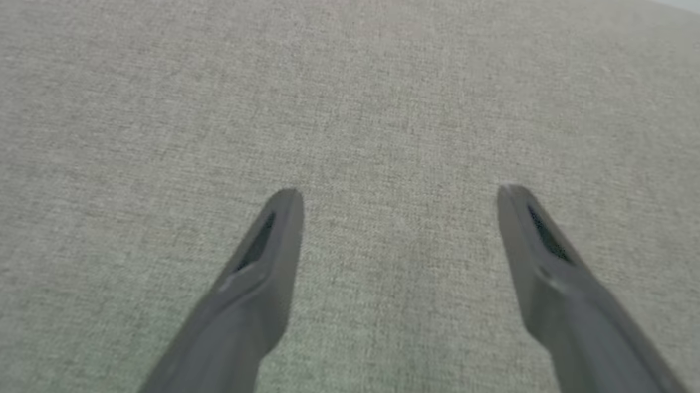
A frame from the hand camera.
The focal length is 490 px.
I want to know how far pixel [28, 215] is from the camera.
16.5 centimetres

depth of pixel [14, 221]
16.3 centimetres

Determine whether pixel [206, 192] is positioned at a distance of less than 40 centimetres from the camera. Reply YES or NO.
YES

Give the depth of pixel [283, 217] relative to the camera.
9.6 centimetres

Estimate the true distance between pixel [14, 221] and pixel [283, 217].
11.3 centimetres

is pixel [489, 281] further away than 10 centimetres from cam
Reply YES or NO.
YES

